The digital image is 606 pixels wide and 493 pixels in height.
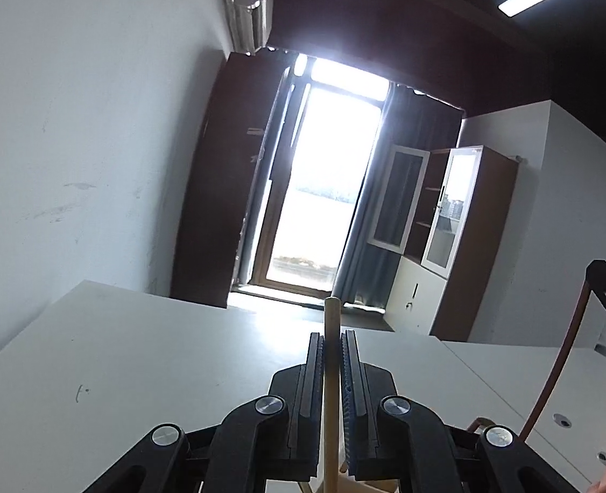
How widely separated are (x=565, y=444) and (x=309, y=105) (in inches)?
132.23

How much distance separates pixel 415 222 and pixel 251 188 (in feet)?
5.299

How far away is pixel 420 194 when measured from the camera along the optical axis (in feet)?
9.628

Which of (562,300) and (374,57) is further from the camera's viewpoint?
(374,57)

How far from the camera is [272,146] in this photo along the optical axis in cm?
311.2

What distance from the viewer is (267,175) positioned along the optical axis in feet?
10.368

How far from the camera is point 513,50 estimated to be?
78.55 inches

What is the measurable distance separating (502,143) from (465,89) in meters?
0.839

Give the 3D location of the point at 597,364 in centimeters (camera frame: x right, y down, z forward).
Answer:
(134.0, 53.0, 98.0)

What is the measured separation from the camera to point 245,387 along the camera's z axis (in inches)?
22.84

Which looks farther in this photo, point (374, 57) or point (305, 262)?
point (305, 262)

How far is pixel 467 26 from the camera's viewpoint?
1.971m

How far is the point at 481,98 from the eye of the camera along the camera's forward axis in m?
2.796

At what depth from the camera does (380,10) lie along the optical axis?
2.131 metres

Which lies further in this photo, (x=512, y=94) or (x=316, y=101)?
(x=316, y=101)

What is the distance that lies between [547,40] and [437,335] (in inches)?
101.32

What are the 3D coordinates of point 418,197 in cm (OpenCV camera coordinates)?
(107.5, -46.8, 294.0)

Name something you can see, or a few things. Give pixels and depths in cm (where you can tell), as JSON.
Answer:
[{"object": "pale wooden stick", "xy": [331, 446], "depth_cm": 10.5}, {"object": "white bench", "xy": [121, 381], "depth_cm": 48.6}, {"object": "dark brown stick", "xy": [555, 376]}]
